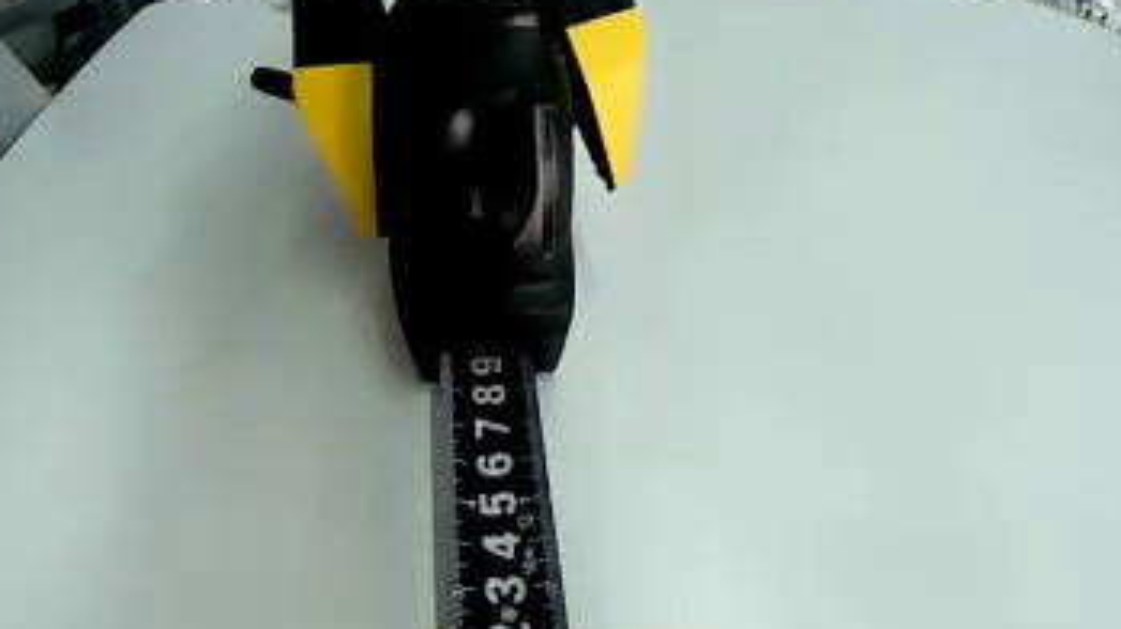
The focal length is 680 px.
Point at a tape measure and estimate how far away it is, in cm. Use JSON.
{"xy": [502, 624], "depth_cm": 12.3}
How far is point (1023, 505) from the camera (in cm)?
15.2
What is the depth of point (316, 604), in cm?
14.4
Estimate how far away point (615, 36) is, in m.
0.160
